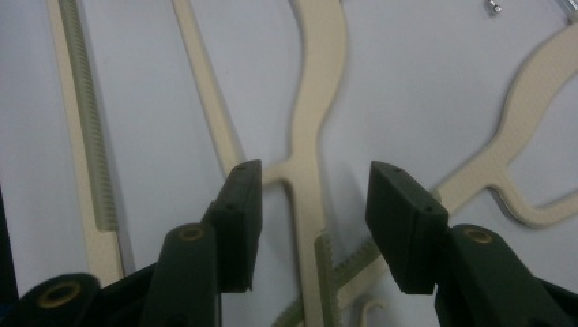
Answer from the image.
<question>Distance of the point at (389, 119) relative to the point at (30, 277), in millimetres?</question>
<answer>In the real scene, the point at (30, 277) and the point at (389, 119) are separated by 142 mm, point to point.</answer>
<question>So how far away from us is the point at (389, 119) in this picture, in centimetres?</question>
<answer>The distance from the camera to the point at (389, 119) is 12.3 cm.</answer>
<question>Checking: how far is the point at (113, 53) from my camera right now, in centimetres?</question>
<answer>The point at (113, 53) lies at roughly 13.2 cm from the camera.</answer>
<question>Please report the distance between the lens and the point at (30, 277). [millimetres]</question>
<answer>The point at (30, 277) appears at a camera distance of 98 mm.</answer>
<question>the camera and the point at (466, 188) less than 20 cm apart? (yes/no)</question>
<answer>yes</answer>
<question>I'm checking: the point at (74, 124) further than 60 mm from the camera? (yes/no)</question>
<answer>yes</answer>
